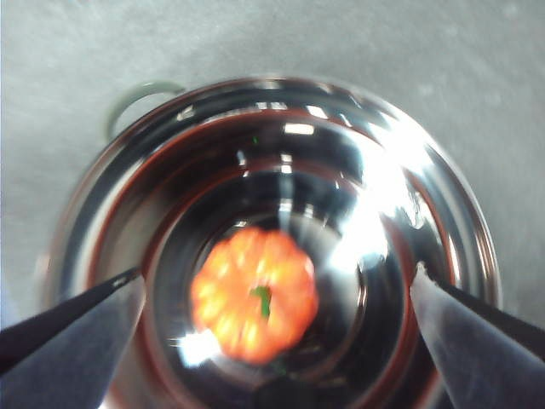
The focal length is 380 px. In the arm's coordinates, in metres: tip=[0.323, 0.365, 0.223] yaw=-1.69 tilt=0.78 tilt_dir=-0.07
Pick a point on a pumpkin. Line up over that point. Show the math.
Pumpkin: pixel (254, 293)
Going straight down, the gripper lands at: (284, 313)
Gap right in the image ~ -0.017 m
Gap up in the image ~ 0.011 m
Image right, in the arm's axes = (cos(yaw), sin(yaw)) = (cos(-1.69), sin(-1.69)) = (-0.119, -0.993)
Image up, in the arm's axes = (-sin(yaw), cos(yaw)) = (0.993, -0.119)
Move = gap right * image right + gap up * image up = -0.017 * (-0.119, -0.993) + 0.011 * (0.993, -0.119) = (0.013, 0.016) m
Goal = tip + move = (0.323, 0.365) + (0.013, 0.016) = (0.336, 0.381) m
Length of the move = sqrt(0.013**2 + 0.016**2) = 0.021 m
Lined up before the move (within 0.02 m)? 0.021 >= 0.02, so no
